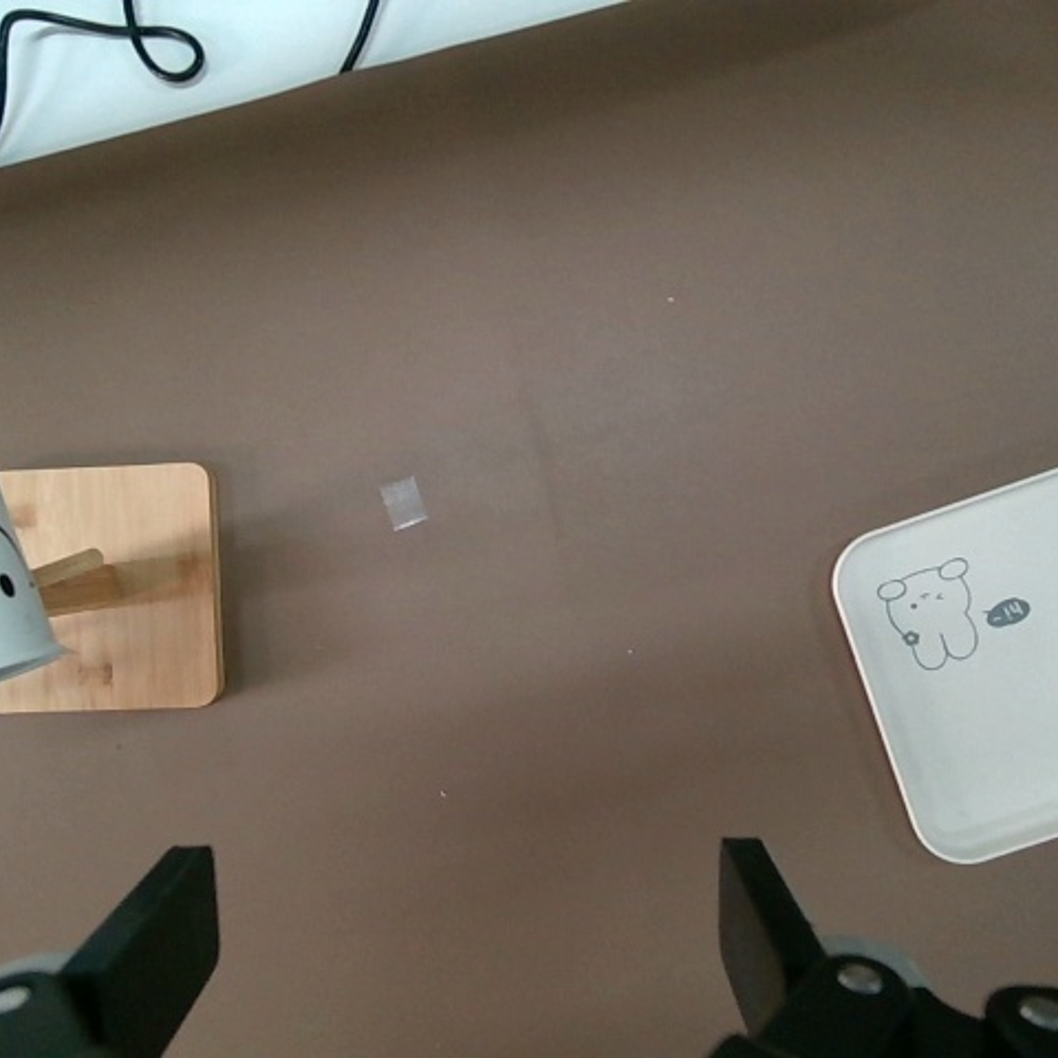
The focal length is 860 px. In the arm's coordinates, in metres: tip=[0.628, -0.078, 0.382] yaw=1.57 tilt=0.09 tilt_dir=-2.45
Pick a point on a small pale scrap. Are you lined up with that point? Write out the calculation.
Small pale scrap: at (400, 497)
Where the gripper would land: (546, 622)
Offset right in the picture ≈ -0.094 m
Offset up in the picture ≈ 0.084 m
Picture right, in the arm's axes = (cos(yaw), sin(yaw)) = (cos(1.57), sin(1.57)) = (0.001, 1.000)
Picture up, in the arm's axes = (-sin(yaw), cos(yaw)) = (-1.000, 0.001)
Move = offset right × picture right + offset up × picture up = -0.094 × (0.001, 1.000) + 0.084 × (-1.000, 0.001) = (-0.084, -0.094) m
Target = tip + move = (0.628, -0.078) + (-0.084, -0.094) = (0.544, -0.172) m
Length of the move = √((-0.084)² + (-0.094)²) = 0.126 m
Lined up (within 0.02 m)? 0.126 ≥ 0.02, so no
